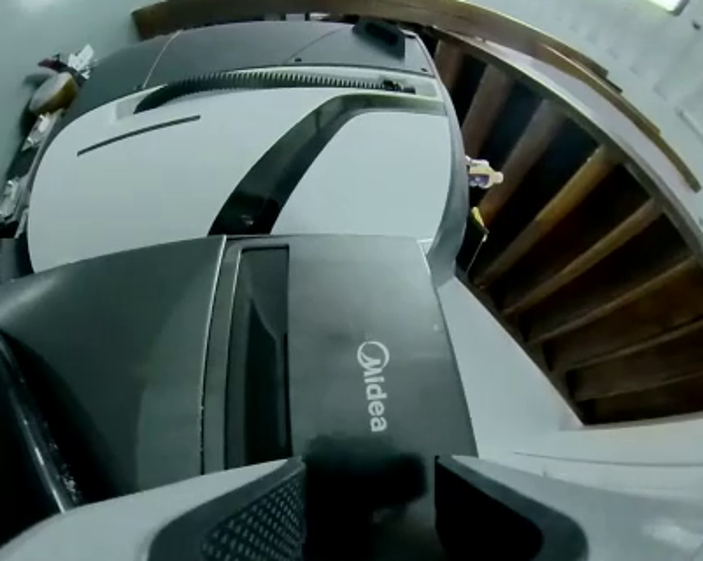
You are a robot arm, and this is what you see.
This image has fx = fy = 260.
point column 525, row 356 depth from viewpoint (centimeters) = 156.9
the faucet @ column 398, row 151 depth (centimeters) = Faucet not visible.
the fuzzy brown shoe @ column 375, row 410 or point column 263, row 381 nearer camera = No fuzzy brown shoe visible.
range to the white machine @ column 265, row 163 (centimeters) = 38.0
